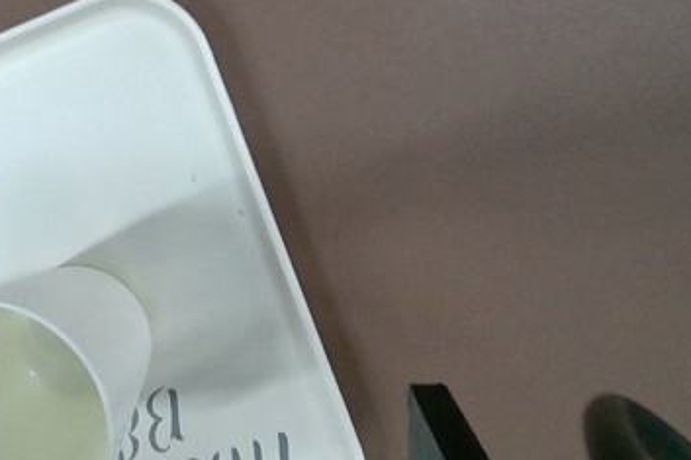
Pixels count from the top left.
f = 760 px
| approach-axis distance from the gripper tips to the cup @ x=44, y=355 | 0.128m |
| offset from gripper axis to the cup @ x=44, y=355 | left by 0.062m, then down by 0.047m |
